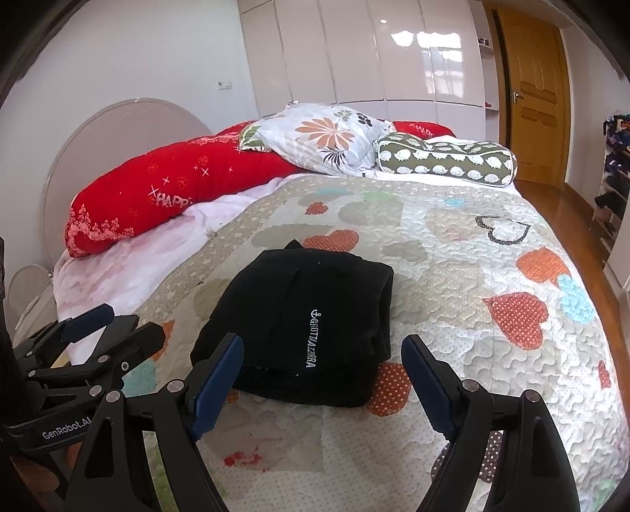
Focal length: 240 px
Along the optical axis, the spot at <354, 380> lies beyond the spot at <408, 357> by eight centimetres.
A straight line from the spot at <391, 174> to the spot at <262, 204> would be thirty-six centimetres long.
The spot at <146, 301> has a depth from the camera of thirty-five centimetres.
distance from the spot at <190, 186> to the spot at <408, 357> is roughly seventy-five centimetres
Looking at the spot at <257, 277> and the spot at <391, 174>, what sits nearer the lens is the spot at <257, 277>.
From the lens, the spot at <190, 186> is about sixty-three centimetres away.
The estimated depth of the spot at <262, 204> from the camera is fifty-six centimetres.
